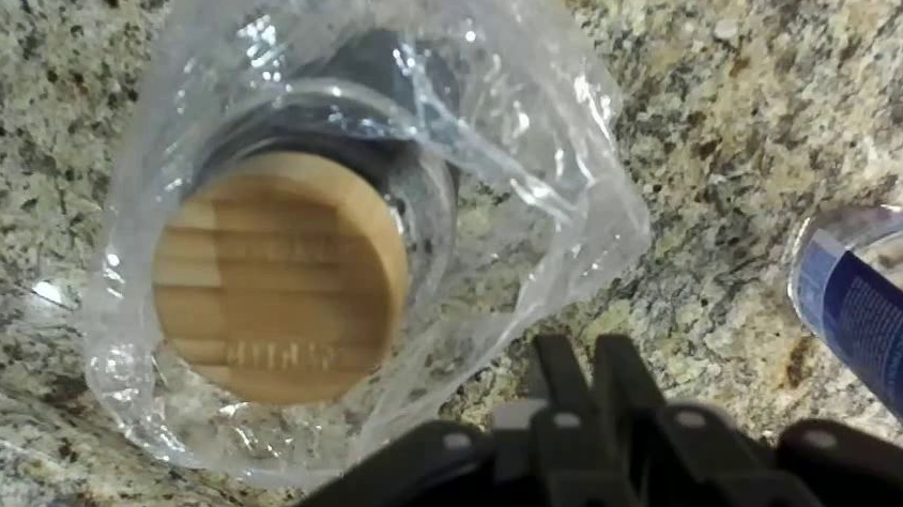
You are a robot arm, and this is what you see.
Starting from the middle of the photo, should the arm slide left or right to avoid the round tan wood-like cap @ (282, 263)?
=> right
If one arm comes in from the left edge of the photo and another from the right, which arm is nearer to the round tan wood-like cap @ (282, 263), left or right?
=> left
